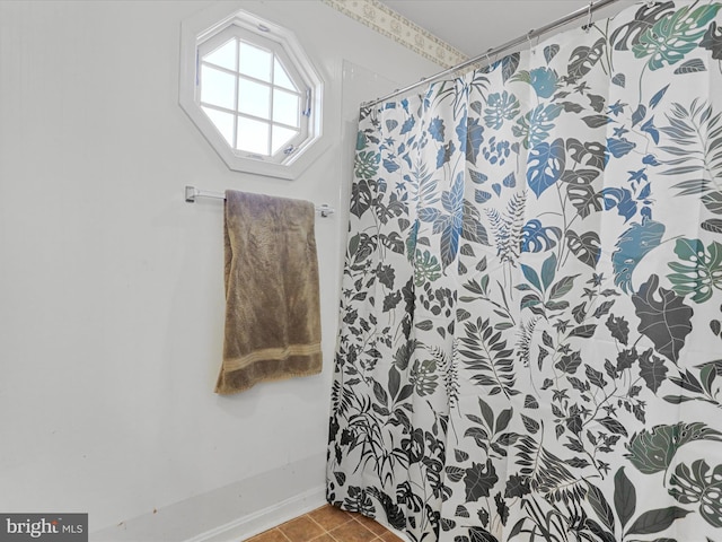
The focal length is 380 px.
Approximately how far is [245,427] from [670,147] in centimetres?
172

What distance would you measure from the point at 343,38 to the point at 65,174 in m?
1.33

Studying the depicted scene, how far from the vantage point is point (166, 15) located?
135 cm

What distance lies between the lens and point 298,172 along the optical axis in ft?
5.58

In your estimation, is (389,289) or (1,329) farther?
(389,289)

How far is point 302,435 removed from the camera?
1.79m

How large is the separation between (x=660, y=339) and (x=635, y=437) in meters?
0.27

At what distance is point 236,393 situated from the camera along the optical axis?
5.00 ft

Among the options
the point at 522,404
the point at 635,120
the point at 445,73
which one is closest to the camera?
the point at 635,120

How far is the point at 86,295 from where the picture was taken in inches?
49.3

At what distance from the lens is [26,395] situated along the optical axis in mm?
1165

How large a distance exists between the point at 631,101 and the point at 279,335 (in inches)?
56.1

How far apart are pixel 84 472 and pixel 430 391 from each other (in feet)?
4.07

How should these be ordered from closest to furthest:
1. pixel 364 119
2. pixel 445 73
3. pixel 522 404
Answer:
1. pixel 522 404
2. pixel 445 73
3. pixel 364 119

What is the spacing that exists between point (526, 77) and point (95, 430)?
1.86 m

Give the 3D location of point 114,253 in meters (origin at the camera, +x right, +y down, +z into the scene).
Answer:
(-0.83, -0.06, 1.30)

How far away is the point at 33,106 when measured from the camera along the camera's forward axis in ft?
3.76

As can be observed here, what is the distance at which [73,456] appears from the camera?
1.25 metres

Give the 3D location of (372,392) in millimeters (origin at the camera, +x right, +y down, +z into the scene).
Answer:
(55, 560, 1771)

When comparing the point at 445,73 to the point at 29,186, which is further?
the point at 445,73

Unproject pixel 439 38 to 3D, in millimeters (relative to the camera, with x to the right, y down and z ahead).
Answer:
(463, -1370, 2268)

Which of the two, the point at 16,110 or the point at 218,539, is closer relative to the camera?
the point at 16,110

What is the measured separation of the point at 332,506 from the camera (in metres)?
1.85
